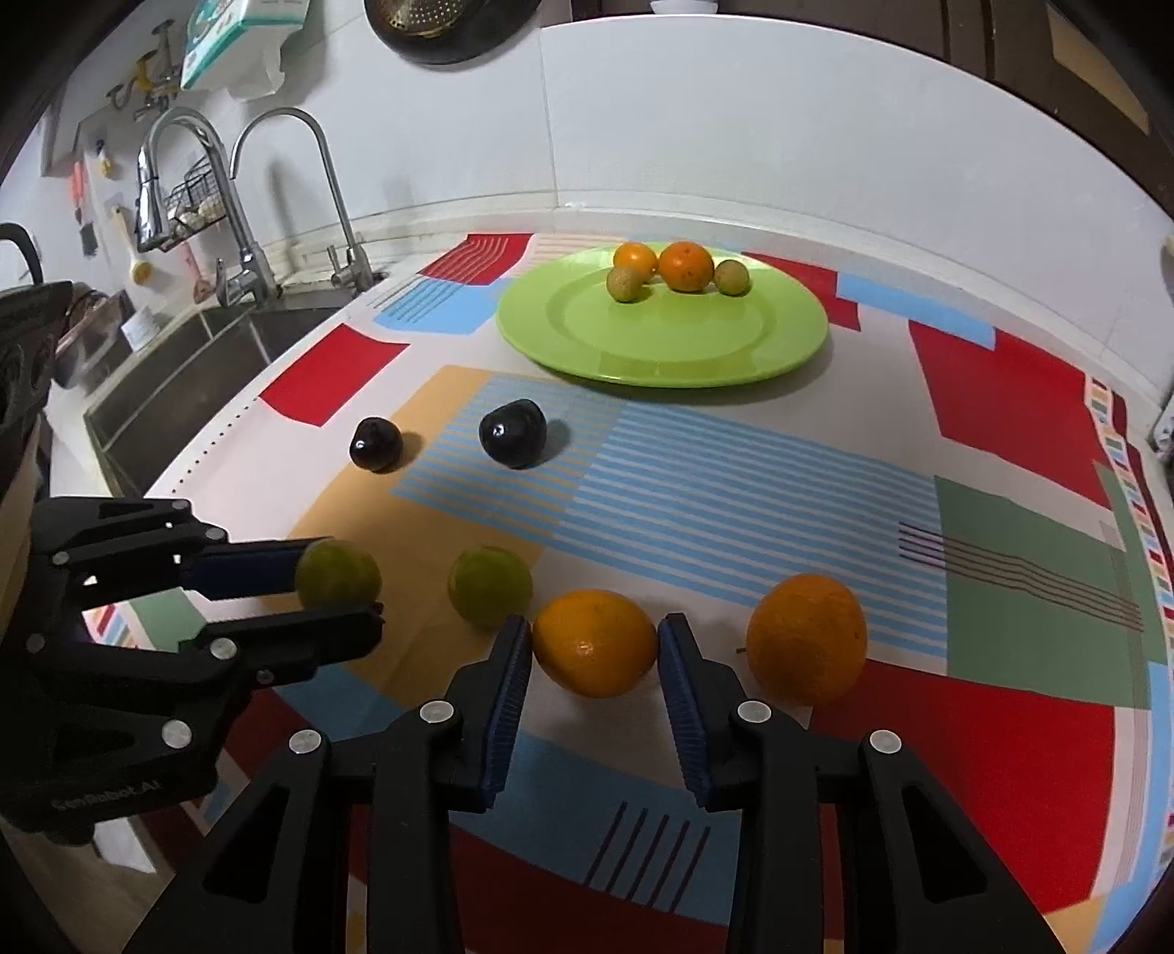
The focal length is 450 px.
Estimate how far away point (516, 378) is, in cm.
25.2
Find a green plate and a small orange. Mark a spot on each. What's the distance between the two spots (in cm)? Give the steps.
Green plate: pixel (670, 339), depth ~ 26.2 cm
Small orange: pixel (593, 637), depth ~ 10.9 cm
Gap in the image plane ~ 14.2 cm
Depth gap = 26.2 - 10.9 = 15.3 cm
Distance = sqrt(gap in the image plane**2 + depth gap**2) = sqrt(14.2**2 + 15.3**2) = 20.9 cm
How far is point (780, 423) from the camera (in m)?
0.212
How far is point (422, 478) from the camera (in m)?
0.205
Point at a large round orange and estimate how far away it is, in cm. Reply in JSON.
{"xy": [687, 266], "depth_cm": 28.2}
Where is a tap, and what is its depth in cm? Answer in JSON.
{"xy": [356, 273], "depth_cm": 41.2}
